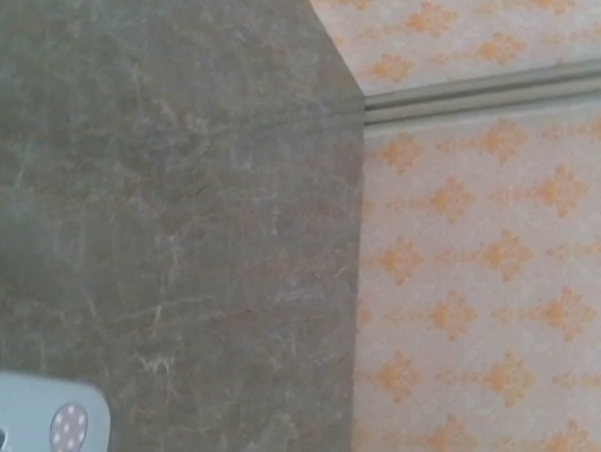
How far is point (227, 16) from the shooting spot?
0.457 m

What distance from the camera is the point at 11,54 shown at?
27.3cm

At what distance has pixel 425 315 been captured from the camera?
721mm

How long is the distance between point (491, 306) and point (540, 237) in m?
0.096

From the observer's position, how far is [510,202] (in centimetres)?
72.6

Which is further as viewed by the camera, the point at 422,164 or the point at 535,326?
the point at 422,164

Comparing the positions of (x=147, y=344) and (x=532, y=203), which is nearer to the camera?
(x=147, y=344)

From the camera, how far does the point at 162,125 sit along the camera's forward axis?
0.372 metres

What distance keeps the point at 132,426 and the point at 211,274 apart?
118 millimetres

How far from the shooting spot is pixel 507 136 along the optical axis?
2.469 ft

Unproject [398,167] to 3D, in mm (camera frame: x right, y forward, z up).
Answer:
(124, 792, 72)

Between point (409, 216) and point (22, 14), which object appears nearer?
point (22, 14)

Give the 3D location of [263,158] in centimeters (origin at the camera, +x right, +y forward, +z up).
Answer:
(-2.9, 49.5, 5.3)

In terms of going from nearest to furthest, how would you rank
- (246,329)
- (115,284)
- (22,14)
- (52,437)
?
(52,437) → (22,14) → (115,284) → (246,329)

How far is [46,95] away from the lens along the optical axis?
29.0cm

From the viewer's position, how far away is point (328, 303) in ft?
1.983

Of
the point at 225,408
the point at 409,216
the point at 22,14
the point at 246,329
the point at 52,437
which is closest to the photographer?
the point at 52,437

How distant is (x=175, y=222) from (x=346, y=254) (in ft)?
1.041

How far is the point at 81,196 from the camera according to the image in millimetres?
304

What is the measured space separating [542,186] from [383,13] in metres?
0.266

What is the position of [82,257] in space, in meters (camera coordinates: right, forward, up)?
(-0.106, 0.301, -0.016)

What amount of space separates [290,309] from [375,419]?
0.253 m

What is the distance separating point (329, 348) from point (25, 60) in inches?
15.90
